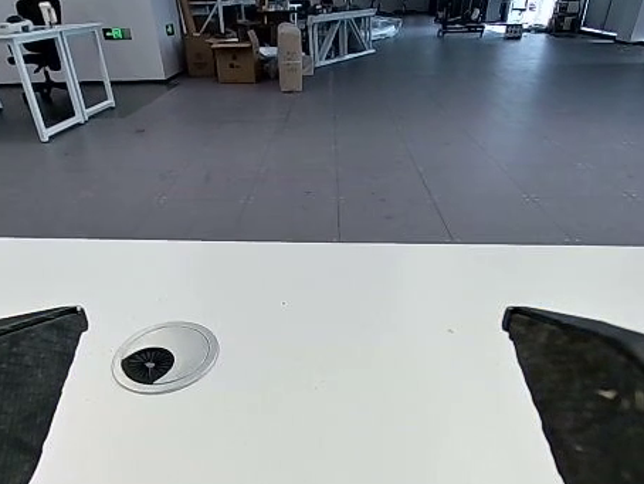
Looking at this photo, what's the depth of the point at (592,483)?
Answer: Approximately 70 millimeters.
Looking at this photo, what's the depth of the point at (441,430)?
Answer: Approximately 229 millimeters.
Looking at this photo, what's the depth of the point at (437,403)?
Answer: Approximately 246 millimeters.
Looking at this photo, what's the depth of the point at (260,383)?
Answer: Approximately 256 millimeters.
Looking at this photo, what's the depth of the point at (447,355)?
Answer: Approximately 279 millimeters.
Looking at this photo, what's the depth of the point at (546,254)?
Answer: Approximately 387 millimeters.
